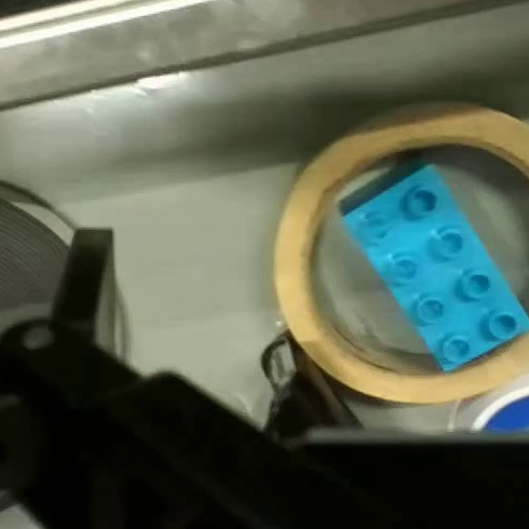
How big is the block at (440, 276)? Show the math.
Real size ≈ 6.4 cm
Edge pixels: (383, 185), (487, 352)
Size in pixels = √((487 − 383)² + (352 − 185)²) = 197 px
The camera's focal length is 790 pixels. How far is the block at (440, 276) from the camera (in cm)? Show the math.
Depth = focal length × real size ÷ size in pixels = 790 × 6.4 ÷ 197 = 25.7 cm
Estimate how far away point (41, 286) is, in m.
0.286
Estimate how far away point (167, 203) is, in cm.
28.6
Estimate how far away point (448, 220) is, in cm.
26.0
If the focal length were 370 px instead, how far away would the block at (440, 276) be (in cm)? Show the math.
Depth = focal length × real size ÷ size in pixels = 370 × 6.4 ÷ 197 = 12.0 cm
